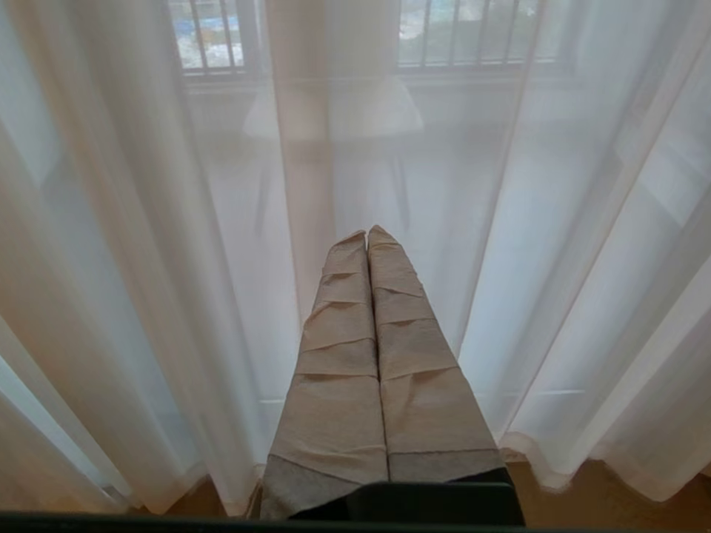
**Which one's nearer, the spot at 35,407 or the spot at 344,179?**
The spot at 344,179.

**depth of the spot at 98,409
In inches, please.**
Approx. 31.3 inches.

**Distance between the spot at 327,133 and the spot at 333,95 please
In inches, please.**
Approx. 1.7 inches.

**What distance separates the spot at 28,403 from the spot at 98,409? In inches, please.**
Approx. 4.3 inches.

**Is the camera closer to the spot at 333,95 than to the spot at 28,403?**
Yes.

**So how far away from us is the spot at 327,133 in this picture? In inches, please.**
Approx. 21.4 inches.

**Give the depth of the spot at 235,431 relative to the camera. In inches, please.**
Approx. 37.2 inches.

